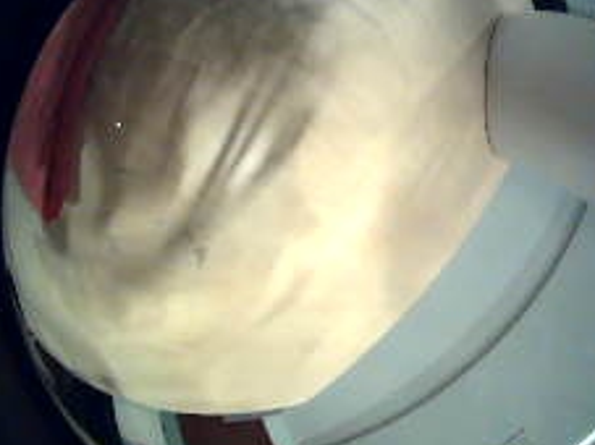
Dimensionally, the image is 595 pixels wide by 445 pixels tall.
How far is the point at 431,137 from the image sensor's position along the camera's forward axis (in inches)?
3.97

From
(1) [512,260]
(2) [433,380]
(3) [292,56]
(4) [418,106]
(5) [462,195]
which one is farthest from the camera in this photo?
(2) [433,380]

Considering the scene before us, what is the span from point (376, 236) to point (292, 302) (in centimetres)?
7.8

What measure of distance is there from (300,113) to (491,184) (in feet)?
0.776

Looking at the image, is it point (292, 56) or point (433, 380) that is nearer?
point (292, 56)

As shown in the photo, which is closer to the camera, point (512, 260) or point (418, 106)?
point (418, 106)

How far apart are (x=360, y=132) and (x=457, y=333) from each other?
72.6cm

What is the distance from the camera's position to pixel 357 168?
0.100m

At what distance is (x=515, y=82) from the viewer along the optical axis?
0.058 metres

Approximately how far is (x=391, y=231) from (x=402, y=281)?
0.082 m

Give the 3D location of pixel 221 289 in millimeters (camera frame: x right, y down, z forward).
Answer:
(-47, 40, 117)

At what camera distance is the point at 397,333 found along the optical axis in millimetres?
635

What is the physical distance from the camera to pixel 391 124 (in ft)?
0.298

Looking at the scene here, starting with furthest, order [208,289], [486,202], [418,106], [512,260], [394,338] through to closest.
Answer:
1. [394,338]
2. [512,260]
3. [486,202]
4. [208,289]
5. [418,106]

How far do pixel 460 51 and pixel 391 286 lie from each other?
0.700 ft

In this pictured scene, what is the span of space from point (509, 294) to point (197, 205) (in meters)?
0.739

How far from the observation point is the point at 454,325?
0.465 meters

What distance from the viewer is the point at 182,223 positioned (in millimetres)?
91

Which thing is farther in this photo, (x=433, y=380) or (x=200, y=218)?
(x=433, y=380)

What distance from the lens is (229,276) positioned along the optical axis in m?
0.114

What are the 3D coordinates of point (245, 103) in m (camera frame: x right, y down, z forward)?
(-0.023, -0.046, 0.072)

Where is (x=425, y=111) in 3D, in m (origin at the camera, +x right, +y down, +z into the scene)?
(0.074, -0.069, 0.090)

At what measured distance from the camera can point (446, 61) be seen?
7.3cm
